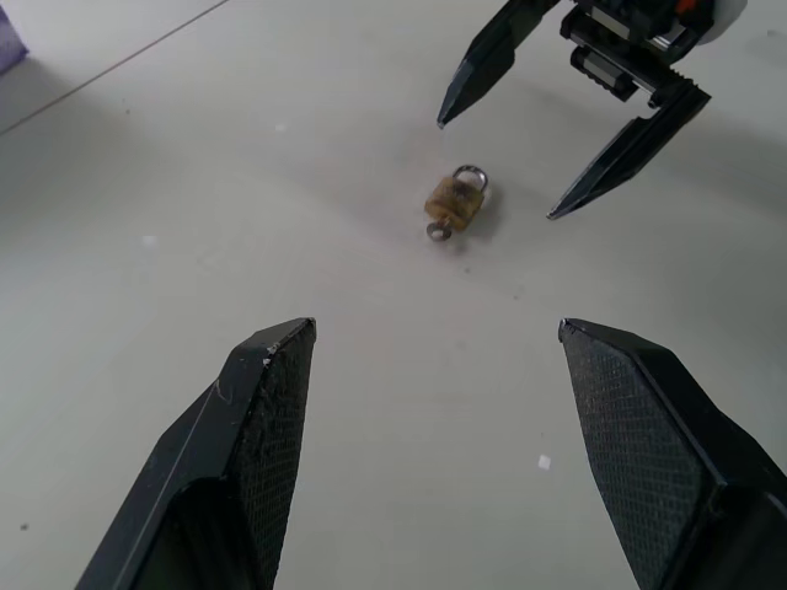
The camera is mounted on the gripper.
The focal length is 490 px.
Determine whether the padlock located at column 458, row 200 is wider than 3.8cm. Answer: No.
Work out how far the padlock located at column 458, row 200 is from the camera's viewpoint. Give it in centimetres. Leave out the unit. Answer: 23.7
